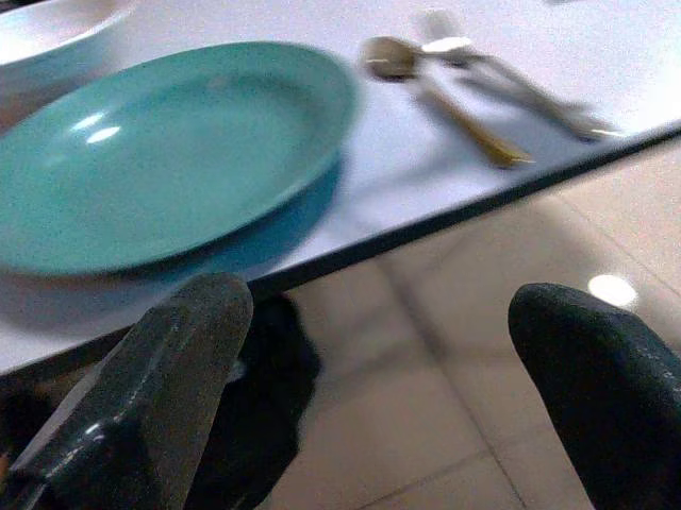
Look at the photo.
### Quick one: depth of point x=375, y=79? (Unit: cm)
30.4

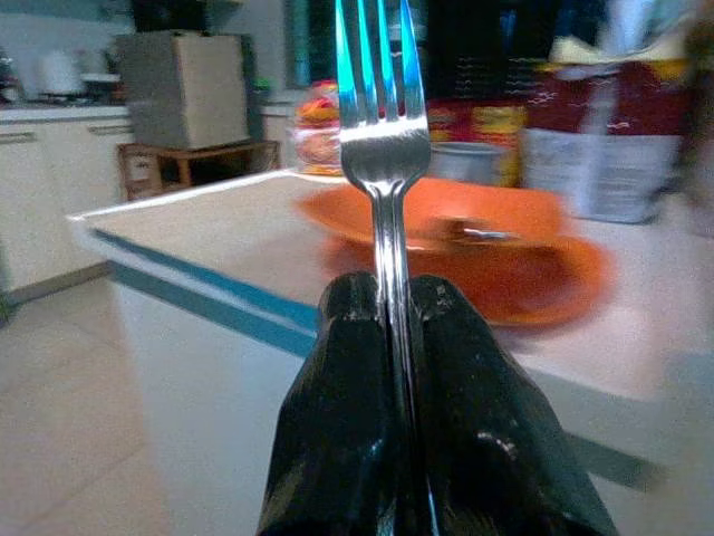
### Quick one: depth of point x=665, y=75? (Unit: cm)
42.0

